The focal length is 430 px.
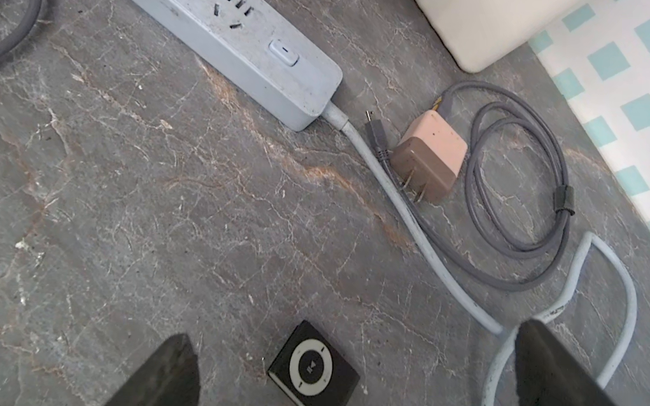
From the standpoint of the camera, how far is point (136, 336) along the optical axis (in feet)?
0.68

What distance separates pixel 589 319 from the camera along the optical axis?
0.35m

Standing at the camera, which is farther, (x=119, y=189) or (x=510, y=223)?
(x=510, y=223)

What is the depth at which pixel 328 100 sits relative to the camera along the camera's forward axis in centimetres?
25.2

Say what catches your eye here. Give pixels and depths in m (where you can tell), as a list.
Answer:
- bench [11,217]: 0.196 m
- pale cord [413,230]

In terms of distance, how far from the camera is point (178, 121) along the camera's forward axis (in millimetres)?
237

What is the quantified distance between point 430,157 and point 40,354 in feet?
0.72

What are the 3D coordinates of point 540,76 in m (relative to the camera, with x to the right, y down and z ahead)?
(0.224, -0.123, 0.416)

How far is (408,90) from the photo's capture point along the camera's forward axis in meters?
0.33

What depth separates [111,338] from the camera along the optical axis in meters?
0.20

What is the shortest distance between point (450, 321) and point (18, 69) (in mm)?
276

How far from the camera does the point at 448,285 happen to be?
28.2cm

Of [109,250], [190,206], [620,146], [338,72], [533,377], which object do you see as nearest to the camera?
[533,377]

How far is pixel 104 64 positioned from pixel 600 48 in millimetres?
460

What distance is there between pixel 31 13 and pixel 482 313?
296 millimetres

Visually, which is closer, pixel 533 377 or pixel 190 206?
pixel 533 377

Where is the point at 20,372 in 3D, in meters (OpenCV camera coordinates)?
(-0.118, 0.059, 0.187)

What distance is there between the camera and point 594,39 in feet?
1.37
